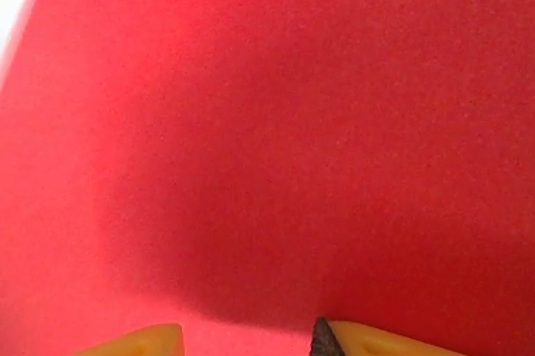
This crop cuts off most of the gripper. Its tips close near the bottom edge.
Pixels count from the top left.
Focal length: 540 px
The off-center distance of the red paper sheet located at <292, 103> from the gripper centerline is 0.5cm right.
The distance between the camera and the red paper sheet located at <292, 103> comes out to 8.0cm.
